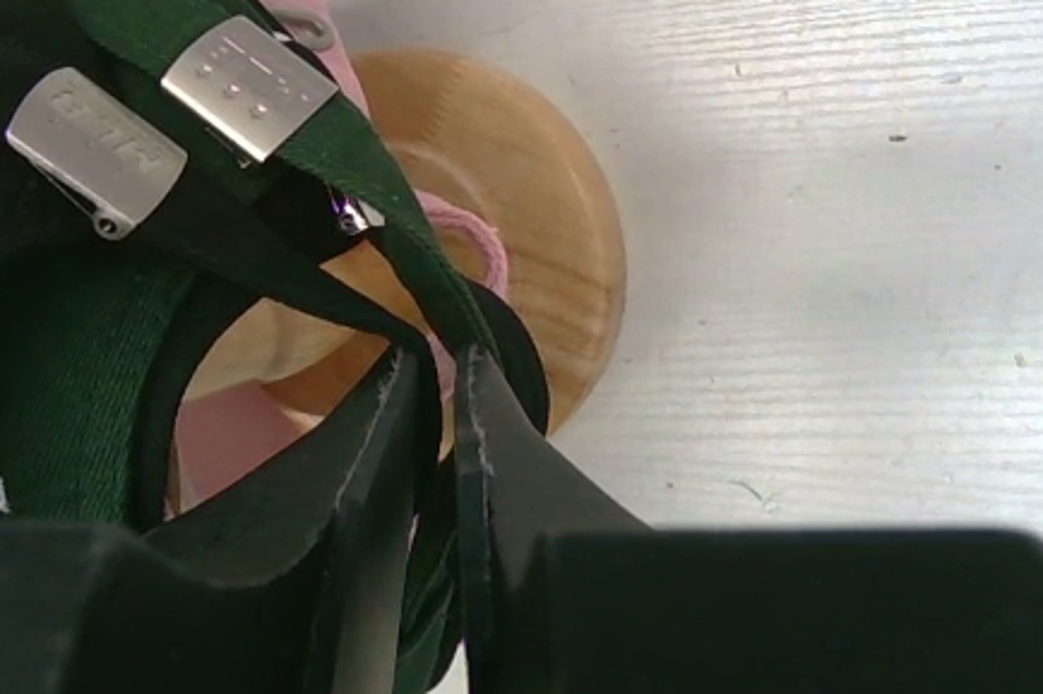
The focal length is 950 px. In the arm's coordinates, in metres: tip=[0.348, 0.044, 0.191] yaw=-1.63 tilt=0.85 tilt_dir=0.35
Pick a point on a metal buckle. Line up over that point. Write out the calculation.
Metal buckle: pixel (82, 140)
Where the gripper would land: (676, 256)
Error right in the image ~ -0.040 m
Error up in the image ~ 0.035 m
Image right, in the arm's axes = (cos(yaw), sin(yaw)) = (cos(-1.63), sin(-1.63)) = (-0.059, -0.998)
Image up, in the arm's axes = (-sin(yaw), cos(yaw)) = (0.998, -0.059)
Move = error right * image right + error up * image up = -0.040 * (-0.059, -0.998) + 0.035 * (0.998, -0.059) = (0.037, 0.038) m
Target = tip + move = (0.348, 0.044) + (0.037, 0.038) = (0.385, 0.082) m
Distance to move = sqrt(0.037**2 + 0.038**2) = 0.053 m
Lined up before the move (within 0.02 m)? 0.053 >= 0.02, so no
